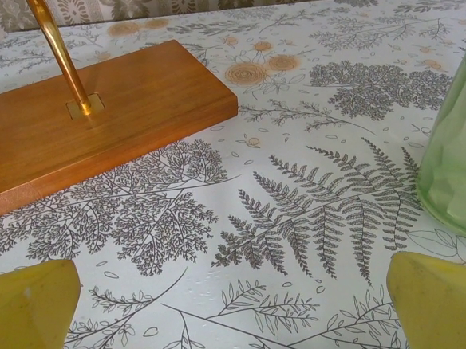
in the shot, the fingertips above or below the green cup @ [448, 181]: below
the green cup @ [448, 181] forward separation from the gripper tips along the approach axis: 7.1 cm
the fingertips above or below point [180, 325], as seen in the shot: above
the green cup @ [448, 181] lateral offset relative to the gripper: 11.4 cm to the right
